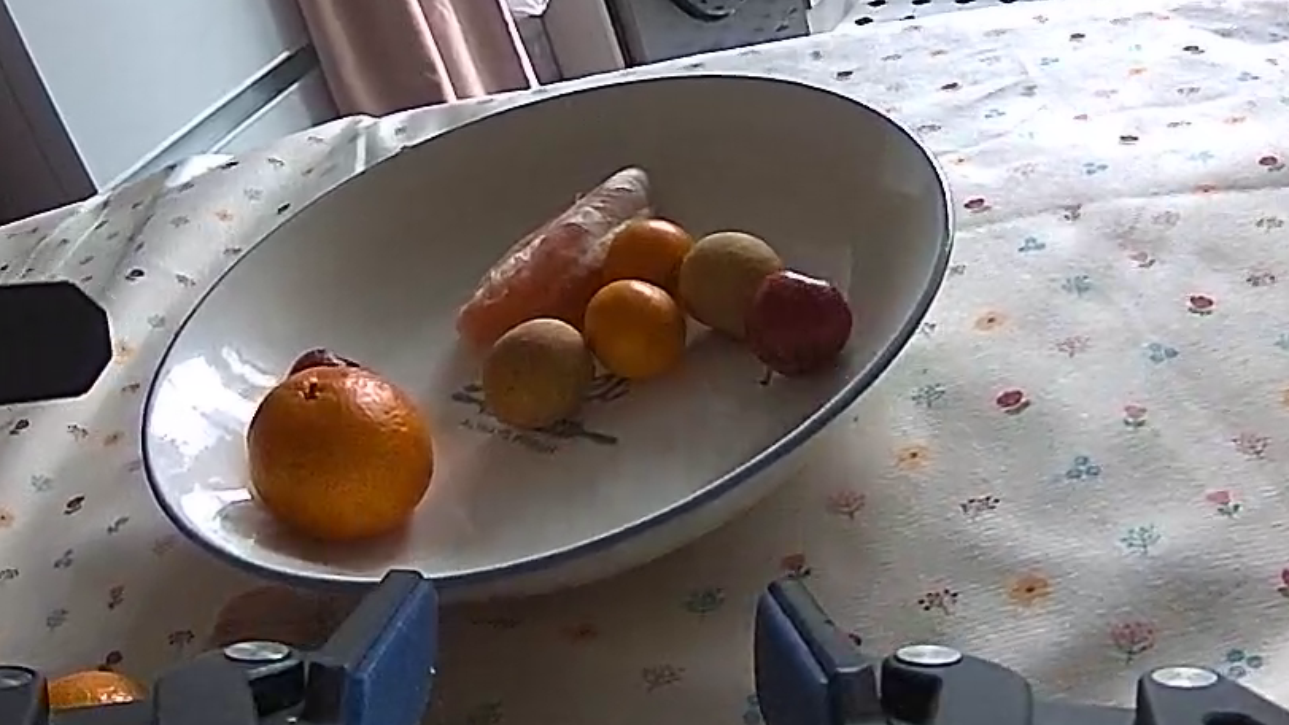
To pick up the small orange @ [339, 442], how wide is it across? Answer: 4.3 centimetres
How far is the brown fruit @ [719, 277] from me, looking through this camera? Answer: 28.5 centimetres
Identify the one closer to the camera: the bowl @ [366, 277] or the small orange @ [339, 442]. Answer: The small orange
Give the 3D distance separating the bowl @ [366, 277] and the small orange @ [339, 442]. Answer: 10.3 centimetres
